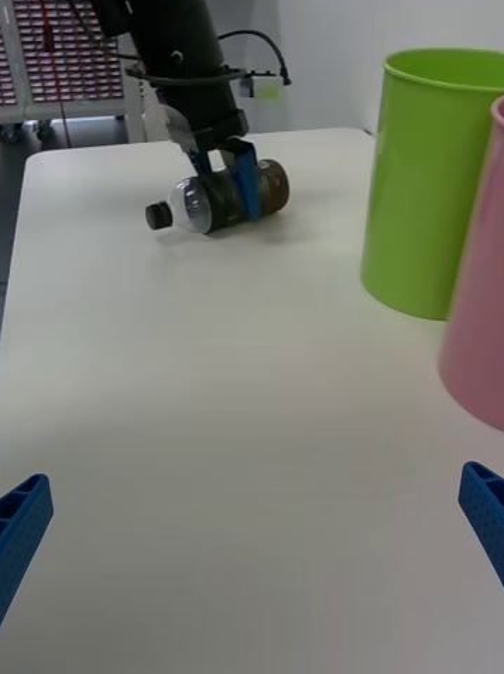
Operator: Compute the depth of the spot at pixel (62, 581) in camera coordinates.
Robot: Maybe 12.6 in.
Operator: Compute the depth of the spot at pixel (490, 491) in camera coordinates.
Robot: Maybe 5.8 in.
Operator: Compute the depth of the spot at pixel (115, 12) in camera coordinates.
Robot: Maybe 19.3 in.
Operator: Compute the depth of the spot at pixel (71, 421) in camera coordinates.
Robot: Maybe 16.3 in.
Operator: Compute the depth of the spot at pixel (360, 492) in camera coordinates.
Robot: Maybe 14.5 in.
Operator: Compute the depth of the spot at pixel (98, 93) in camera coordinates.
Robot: Maybe 125.6 in.
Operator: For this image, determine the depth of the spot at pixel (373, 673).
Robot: Roughly 11.1 in from the viewpoint.
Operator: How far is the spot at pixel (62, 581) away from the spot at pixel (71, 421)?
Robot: About 4.9 in.
